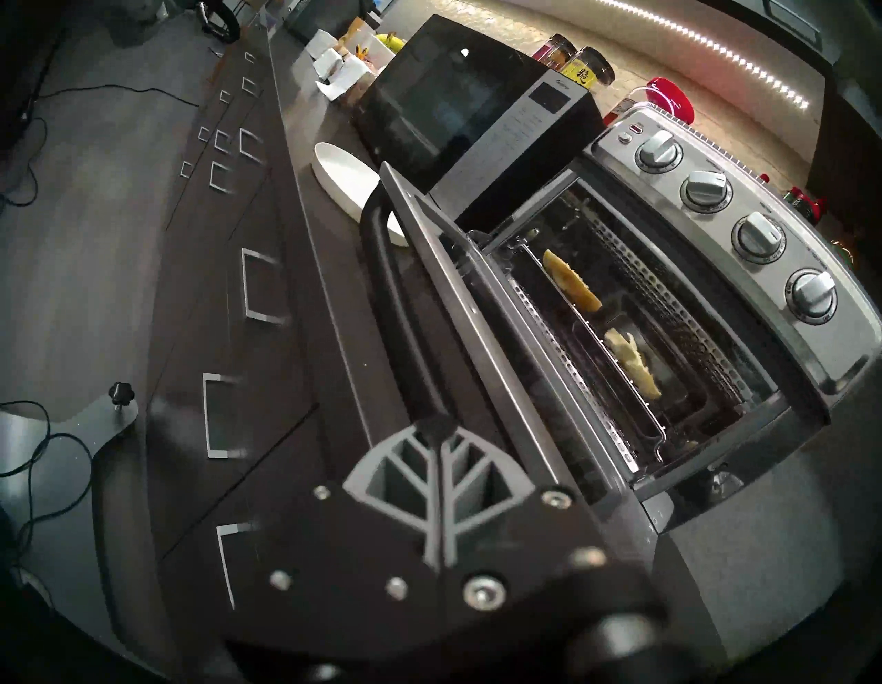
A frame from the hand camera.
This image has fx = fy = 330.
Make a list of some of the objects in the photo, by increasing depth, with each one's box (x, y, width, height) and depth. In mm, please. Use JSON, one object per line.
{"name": "silver toaster oven", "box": [380, 103, 502, 431], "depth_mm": 320}
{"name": "bread slice", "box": [604, 328, 57, 73], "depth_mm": 332}
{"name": "bread slice", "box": [542, 250, 60, 63], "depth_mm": 374}
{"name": "white oval dish", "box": [311, 142, 96, 104], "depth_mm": 454}
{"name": "black microwave", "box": [353, 15, 251, 218], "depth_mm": 475}
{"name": "glass jar", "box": [603, 77, 92, 49], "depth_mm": 555}
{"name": "glass jar", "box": [560, 46, 55, 44], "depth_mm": 592}
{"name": "glass jar", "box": [532, 34, 45, 37], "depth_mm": 644}

